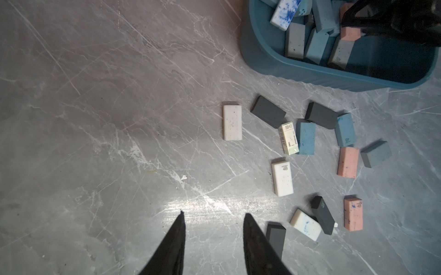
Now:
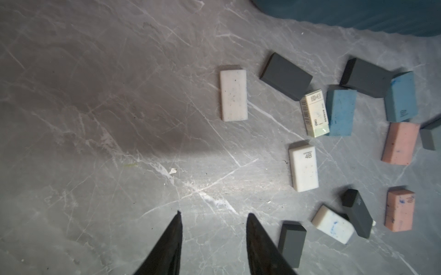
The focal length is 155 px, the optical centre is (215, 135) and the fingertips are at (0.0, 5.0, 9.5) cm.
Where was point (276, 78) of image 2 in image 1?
[262, 112]
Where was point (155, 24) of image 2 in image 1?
[180, 71]
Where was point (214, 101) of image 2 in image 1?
[218, 125]
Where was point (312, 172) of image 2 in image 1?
[288, 181]
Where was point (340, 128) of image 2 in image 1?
[306, 149]
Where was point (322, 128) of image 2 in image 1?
[294, 148]
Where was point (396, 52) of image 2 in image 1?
[339, 100]
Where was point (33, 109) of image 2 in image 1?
[81, 124]
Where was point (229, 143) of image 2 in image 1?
[227, 157]
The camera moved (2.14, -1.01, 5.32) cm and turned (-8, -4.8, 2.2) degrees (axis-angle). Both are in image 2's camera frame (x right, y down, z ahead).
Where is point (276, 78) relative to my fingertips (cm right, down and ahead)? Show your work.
Same point in image 1: (262, 112)
Lens distortion: small
With the camera's turn undone = (262, 112) rotated by (8, 4.8, -2.2) degrees = (277, 86)
Disparity in y = 86 − 78 = 8 px, too small to triangulate
Depth ≈ 14.6 cm
Right of the camera ≈ 5.8 cm
Down from the camera ≈ -5.0 cm
From the fingertips = (right, down, depth) − fingertips = (5.8, -5.0, 14.6) − (0.0, 5.0, 9.5) = (5.8, -10.0, 5.1) cm
Between the fingers? no
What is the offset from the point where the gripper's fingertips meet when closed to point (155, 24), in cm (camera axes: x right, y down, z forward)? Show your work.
Same point in image 1: (180, 71)
Lens distortion: small
With the camera's turn undone = (180, 71) rotated by (8, 4.8, -2.2) degrees = (189, 47)
Disparity in x = 189 − 155 = 34 px
Pixels from centre = 189 − 215 = -26 px
Depth = (focal length × move right − pixels from centre × move ahead) / disparity = (155 × 2.14 − (-26) × 5.32) / 34 = (331.7 − (-138.32)) / 34 = 470.02 / 34 = 13.8 cm
Right of the camera ≈ -5.4 cm
Down from the camera ≈ -9.2 cm
From the fingertips = (right, down, depth) − fingertips = (-5.4, -9.2, 13.8) − (0.0, 5.0, 9.5) = (-5.4, -14.2, 4.3) cm
Between the fingers? no
